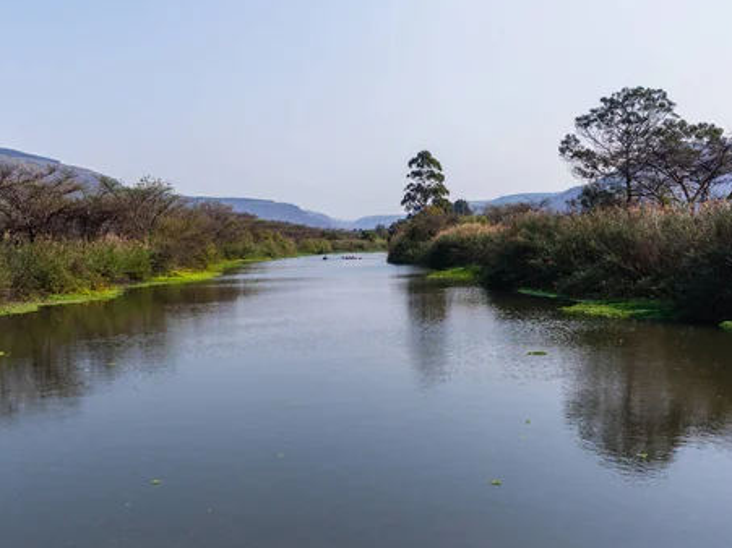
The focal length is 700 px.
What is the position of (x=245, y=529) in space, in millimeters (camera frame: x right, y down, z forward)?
(-956, 2028, 5508)

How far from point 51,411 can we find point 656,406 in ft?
26.3

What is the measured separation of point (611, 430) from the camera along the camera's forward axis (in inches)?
321

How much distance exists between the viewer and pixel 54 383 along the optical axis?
36.3 feet

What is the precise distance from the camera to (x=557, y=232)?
85.6 ft

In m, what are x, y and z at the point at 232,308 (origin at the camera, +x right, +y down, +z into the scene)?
(-4.32, 1.13, 22.38)

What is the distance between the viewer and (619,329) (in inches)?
606

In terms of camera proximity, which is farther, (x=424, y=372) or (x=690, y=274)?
(x=690, y=274)

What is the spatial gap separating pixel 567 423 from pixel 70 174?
3472 cm

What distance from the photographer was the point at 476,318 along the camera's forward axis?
61.0 feet

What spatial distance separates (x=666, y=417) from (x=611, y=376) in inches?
89.0

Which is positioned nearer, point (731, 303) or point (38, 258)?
point (731, 303)

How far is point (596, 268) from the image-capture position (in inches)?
851

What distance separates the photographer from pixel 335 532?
5455 millimetres

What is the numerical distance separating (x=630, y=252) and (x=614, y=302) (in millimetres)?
1967

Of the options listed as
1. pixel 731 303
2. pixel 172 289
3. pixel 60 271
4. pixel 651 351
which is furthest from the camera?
pixel 172 289

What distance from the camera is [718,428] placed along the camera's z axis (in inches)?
317

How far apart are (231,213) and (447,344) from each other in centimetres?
6063

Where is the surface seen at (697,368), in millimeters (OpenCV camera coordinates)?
(5146, 1478, 11170)

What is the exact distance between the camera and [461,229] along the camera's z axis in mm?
46309

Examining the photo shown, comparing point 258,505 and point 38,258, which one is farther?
point 38,258

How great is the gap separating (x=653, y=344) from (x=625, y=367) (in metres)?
2.40

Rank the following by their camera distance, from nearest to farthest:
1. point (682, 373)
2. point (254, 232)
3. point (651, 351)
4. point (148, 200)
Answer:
point (682, 373) → point (651, 351) → point (148, 200) → point (254, 232)
